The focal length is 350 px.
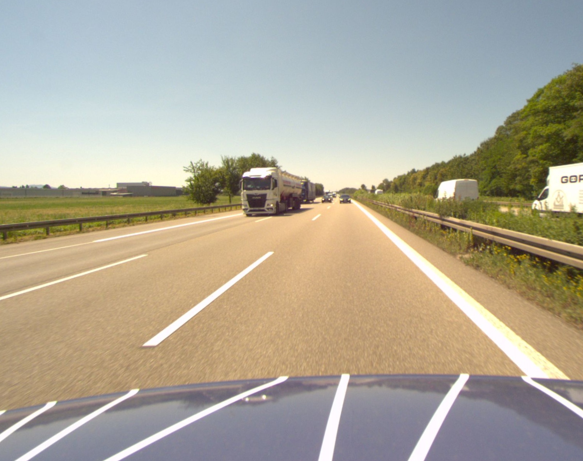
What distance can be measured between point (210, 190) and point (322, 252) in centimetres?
4103

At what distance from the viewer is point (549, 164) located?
137 feet

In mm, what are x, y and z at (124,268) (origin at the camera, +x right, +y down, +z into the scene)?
(-3911, 876, 9358)

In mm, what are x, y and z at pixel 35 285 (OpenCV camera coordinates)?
(-5020, 1050, 8085)

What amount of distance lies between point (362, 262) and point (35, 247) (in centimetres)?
1268

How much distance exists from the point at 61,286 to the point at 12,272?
9.98 feet

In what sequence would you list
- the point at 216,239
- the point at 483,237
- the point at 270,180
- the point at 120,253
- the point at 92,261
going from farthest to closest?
the point at 270,180
the point at 216,239
the point at 120,253
the point at 92,261
the point at 483,237

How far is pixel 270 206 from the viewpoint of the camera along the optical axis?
89.5 feet

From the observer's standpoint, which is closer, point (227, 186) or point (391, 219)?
point (391, 219)

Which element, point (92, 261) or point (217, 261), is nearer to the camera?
point (217, 261)

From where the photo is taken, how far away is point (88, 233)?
19.3 m

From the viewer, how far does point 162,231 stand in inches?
750

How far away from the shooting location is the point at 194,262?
9.64m

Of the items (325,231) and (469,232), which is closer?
(469,232)

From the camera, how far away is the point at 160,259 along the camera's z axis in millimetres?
10586

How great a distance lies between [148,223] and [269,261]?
57.7 feet

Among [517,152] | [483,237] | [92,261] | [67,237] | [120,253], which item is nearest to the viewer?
[483,237]

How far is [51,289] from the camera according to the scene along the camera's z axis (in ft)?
25.2

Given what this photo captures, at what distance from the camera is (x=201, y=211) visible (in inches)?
1513

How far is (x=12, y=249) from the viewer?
1445 centimetres

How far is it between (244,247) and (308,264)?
13.1 feet

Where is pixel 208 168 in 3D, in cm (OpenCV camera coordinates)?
(-1040, -820, 4760)

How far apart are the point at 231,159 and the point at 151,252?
50492mm
